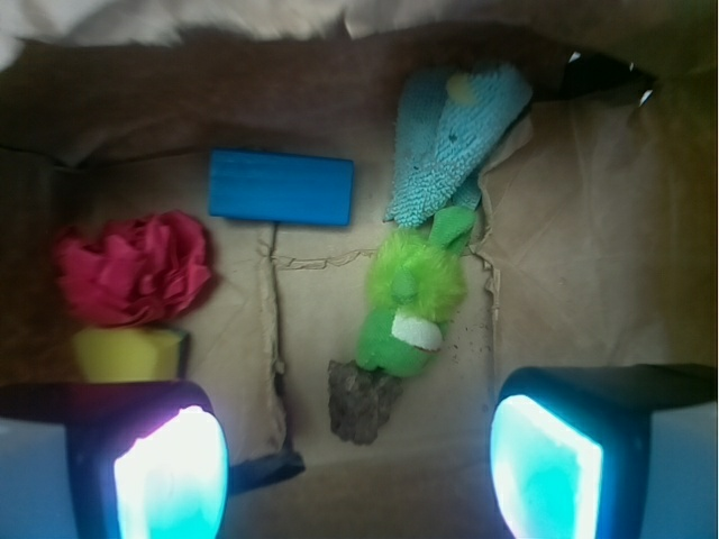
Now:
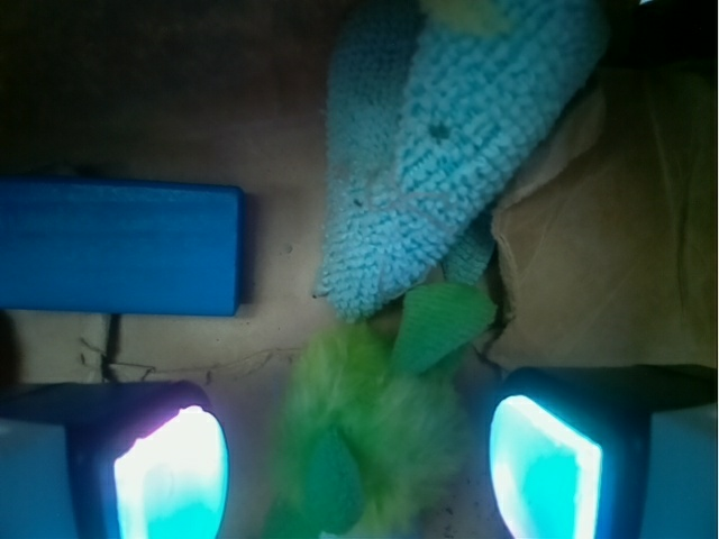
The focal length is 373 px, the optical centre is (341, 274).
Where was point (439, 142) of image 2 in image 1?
[453, 142]
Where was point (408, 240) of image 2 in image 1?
[438, 184]
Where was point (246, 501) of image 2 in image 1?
[344, 332]
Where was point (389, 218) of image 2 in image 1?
[430, 173]
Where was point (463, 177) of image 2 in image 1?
[462, 156]
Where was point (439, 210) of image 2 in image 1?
[452, 170]
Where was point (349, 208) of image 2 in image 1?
[411, 170]
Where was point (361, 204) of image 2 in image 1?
[417, 168]
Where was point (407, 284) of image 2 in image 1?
[436, 208]
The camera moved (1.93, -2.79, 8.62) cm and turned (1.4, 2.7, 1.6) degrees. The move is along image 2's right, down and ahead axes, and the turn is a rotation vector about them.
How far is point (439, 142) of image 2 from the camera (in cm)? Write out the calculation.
In image 1: (453, 142)
Lens distortion: small
Without the rotation = (453, 142) rotated by (-1.4, -2.7, -1.6) degrees = (430, 151)
Disparity in x = 430 − 439 = -9 px, too small to triangulate
Depth by eye ≈ 5.4 cm
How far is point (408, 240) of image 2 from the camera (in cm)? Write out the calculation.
In image 1: (438, 184)
Lens distortion: small
Without the rotation = (438, 184) rotated by (-1.4, -2.7, -1.6) degrees = (417, 192)
Disparity in y = 192 − 240 = -48 px
Pixels from centre = 192 − 274 = -82 px
Depth = (focal length × move down − pixels from centre × move ahead) / disparity = (373 × (-2.79) − (-82) × 8.62) / (-48) = (-1040.67 − (-706.84)) / (-48) = -333.83 / (-48) = 7.0 cm
